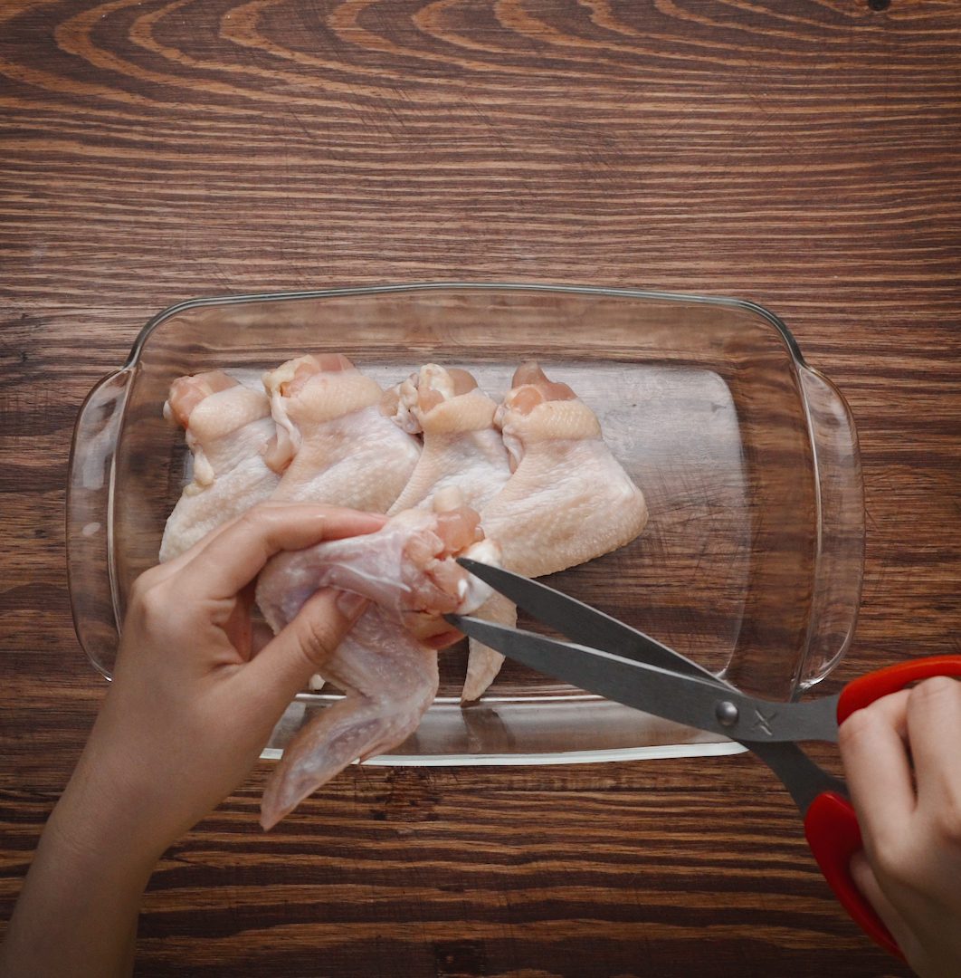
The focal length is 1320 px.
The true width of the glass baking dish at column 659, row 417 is 23.9 cm.
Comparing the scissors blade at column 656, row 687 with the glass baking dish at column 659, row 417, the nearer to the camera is the scissors blade.
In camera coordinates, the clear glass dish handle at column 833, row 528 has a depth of 64.0 cm.
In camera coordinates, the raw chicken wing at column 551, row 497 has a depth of 63.4 cm.
